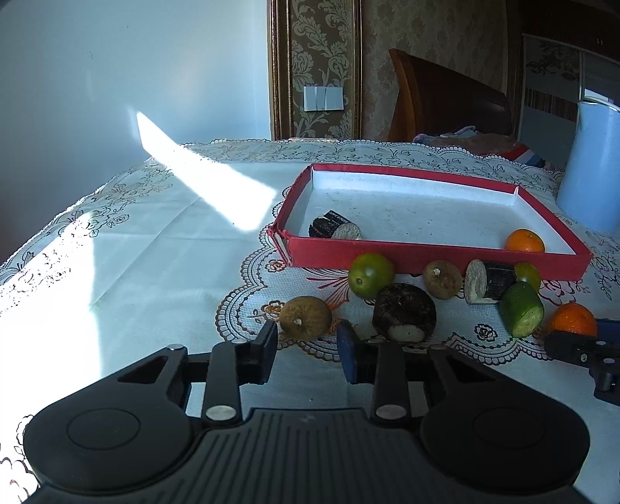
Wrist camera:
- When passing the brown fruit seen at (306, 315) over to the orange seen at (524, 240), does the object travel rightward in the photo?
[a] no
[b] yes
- b
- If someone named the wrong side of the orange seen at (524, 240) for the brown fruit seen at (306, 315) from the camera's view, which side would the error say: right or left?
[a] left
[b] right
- b
